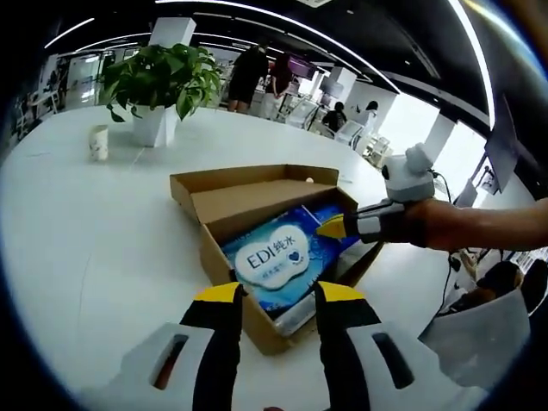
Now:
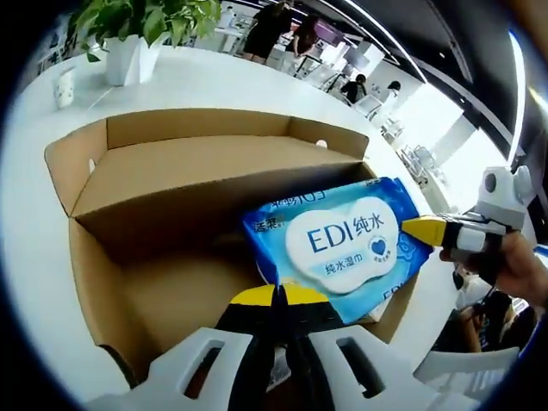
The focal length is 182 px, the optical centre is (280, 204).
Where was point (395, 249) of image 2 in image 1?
moved
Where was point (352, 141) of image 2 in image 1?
[328, 174]
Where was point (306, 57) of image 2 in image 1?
[285, 95]
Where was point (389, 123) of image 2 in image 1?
[373, 142]
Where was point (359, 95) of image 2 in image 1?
[340, 122]
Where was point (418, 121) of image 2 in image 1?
[400, 132]
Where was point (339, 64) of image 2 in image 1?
[316, 95]
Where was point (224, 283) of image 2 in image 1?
hidden
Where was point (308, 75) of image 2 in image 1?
[291, 113]
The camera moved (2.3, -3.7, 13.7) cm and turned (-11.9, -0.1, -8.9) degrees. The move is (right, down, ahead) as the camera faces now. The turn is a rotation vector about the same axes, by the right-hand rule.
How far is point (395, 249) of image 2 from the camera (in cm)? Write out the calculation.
In image 1: it moved, so can't triangulate
Estimated depth ~ 13.4 cm
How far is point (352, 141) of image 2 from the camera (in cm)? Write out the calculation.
In image 1: (328, 174)
Lens distortion: too large to triangulate
Estimated depth ~ 23.5 cm
